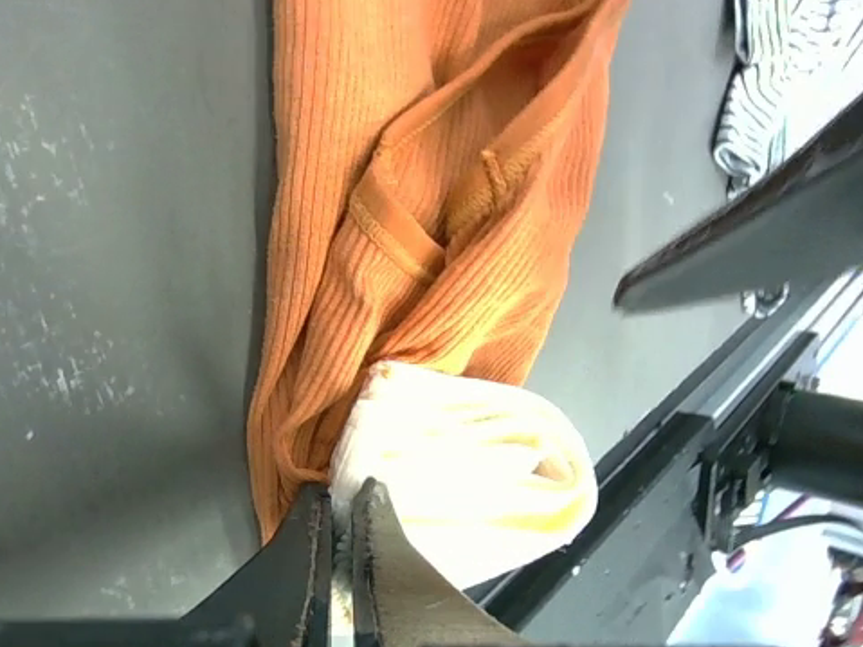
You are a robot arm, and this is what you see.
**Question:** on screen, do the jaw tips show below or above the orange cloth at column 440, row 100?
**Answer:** below

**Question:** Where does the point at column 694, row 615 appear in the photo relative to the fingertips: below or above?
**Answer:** below

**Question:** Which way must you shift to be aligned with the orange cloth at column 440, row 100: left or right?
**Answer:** right

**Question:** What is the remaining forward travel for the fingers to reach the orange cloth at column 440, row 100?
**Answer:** 0.055 m

